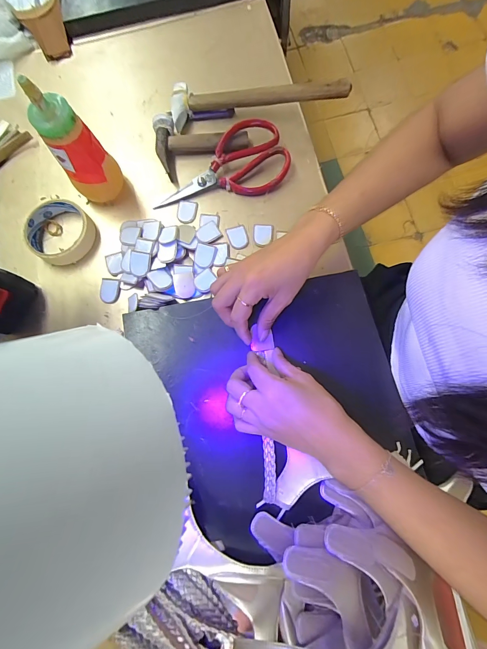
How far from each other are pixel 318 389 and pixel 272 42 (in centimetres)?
54.8

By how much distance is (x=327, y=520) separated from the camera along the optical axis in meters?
0.326

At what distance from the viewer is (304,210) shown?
43.4 cm

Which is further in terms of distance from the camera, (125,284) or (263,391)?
(125,284)

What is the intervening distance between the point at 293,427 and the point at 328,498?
10.1cm

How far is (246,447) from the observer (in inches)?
13.94

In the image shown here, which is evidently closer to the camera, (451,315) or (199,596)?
(451,315)

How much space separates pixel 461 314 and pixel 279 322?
196mm

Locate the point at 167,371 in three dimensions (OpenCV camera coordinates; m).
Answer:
(-0.089, 0.055, 0.366)

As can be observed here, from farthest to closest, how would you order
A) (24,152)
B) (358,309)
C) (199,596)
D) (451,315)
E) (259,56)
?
(259,56) > (24,152) > (358,309) > (199,596) > (451,315)

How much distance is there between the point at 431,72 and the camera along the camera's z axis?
1.312 meters

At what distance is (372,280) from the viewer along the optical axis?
0.488 meters

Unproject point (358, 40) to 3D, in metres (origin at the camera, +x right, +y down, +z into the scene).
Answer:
(0.499, -1.236, 1.354)

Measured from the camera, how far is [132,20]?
50.7 cm

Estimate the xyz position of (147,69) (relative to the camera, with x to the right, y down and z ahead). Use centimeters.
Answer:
(-15.2, -40.3, 49.0)

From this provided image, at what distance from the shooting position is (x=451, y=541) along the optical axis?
0.247m

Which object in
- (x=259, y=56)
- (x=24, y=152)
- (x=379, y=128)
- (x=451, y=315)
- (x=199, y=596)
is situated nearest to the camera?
(x=451, y=315)

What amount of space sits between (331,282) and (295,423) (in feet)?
0.601

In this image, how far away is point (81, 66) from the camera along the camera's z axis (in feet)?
1.624

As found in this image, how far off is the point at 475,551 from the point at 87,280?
49.1 cm

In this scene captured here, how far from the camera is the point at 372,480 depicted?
27.1 centimetres

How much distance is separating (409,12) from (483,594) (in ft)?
6.492

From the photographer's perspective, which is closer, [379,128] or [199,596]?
[199,596]
